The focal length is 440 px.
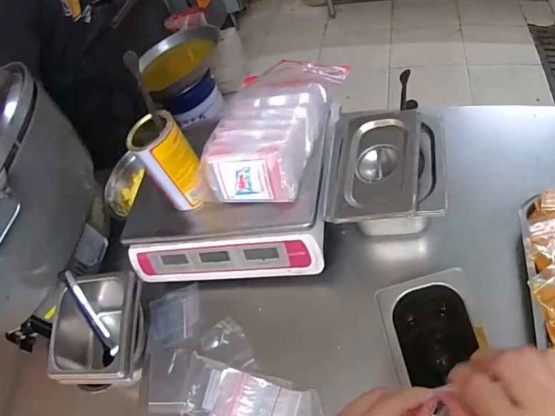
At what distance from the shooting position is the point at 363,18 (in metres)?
2.514

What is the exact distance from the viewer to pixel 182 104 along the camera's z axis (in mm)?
2107

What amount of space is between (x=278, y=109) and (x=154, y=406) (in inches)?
18.54

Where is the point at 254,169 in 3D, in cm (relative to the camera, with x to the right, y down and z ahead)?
(-3.2, -5.0, 58.1)

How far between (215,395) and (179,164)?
0.320m

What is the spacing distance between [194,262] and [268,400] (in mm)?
235

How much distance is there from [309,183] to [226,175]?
0.379 feet

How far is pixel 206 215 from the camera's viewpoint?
655mm

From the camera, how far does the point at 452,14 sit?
2.273 metres

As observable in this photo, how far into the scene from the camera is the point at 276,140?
0.584m

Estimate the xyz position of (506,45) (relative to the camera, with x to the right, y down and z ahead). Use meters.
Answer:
(1.145, -0.919, 2.029)

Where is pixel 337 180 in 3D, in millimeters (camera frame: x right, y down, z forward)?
(82, -37, 604)

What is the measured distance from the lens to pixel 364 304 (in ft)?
1.993

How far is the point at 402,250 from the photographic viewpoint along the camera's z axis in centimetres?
64.8

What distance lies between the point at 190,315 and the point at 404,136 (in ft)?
1.375

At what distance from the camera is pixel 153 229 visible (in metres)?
0.683

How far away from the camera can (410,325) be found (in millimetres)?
522
